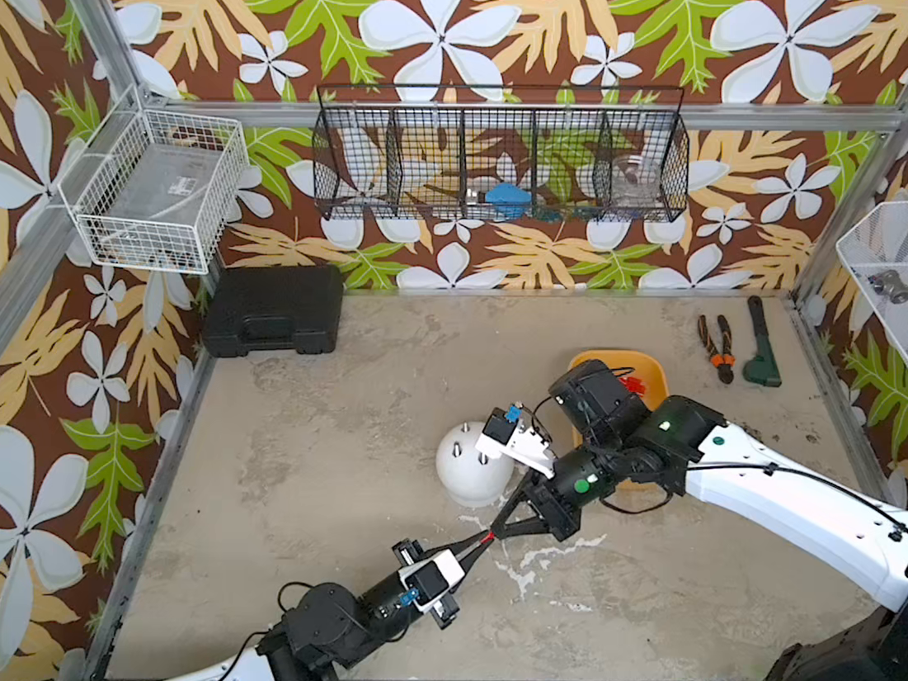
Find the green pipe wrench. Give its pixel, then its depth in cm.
(763, 368), 110.2 cm
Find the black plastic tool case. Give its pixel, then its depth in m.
(280, 309), 1.206 m
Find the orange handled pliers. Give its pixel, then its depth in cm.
(724, 361), 111.0 cm
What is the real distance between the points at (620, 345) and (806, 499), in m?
0.68
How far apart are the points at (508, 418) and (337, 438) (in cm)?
45.8
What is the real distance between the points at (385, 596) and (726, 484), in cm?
37.0
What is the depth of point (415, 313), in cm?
120.1
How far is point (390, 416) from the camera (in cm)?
104.5
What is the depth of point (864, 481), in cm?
99.2
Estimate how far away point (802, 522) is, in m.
0.48
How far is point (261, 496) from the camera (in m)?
0.96
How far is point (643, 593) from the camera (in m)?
0.86
